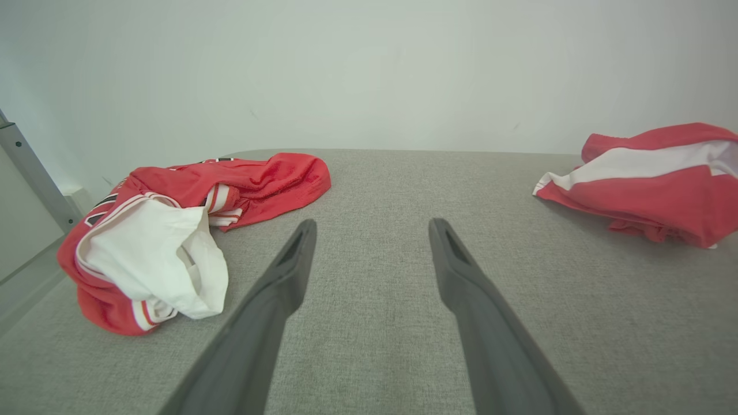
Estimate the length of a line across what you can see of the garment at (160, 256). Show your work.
Physical size ≈ 22.9 cm
Endpoints: (94, 323), (256, 161)
Size in pixels = √((256 − 94)² + (323 − 161)²) = 229 px
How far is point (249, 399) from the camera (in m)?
0.058
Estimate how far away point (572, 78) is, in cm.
55.4
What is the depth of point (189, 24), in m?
0.540
